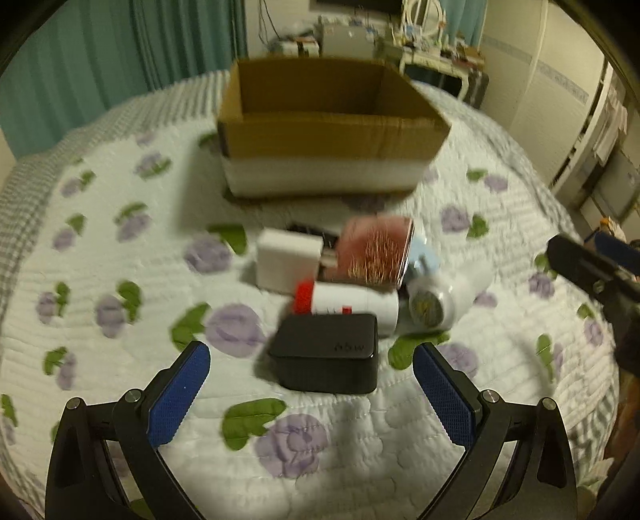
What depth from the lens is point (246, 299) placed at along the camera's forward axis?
0.658ft

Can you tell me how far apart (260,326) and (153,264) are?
5.14 inches

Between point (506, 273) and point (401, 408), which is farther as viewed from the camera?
point (506, 273)

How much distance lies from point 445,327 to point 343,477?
0.411 ft

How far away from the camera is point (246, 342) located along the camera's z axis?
173mm

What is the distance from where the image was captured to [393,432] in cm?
12.3

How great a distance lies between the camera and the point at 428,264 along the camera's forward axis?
17.5 centimetres

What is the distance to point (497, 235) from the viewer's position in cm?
23.9

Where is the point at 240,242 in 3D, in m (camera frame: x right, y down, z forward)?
(-0.068, -0.031, 0.232)

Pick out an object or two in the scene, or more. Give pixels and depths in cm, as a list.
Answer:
- red-capped white tube (348, 306): 17.3 cm
- pink patterned tin (372, 252): 19.2 cm
- black box (326, 356): 13.1 cm
- white block (286, 260): 19.4 cm

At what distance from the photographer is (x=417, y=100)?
217 millimetres

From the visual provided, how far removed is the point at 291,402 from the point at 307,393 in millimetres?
12

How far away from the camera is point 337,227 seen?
25.5cm

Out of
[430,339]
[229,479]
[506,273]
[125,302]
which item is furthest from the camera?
[506,273]

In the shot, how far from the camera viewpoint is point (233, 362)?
0.530 ft

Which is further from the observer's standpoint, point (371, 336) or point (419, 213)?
point (419, 213)

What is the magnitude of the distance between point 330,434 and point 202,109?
18.72 inches

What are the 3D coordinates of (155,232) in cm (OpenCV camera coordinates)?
(-16.9, -4.5, 22.8)
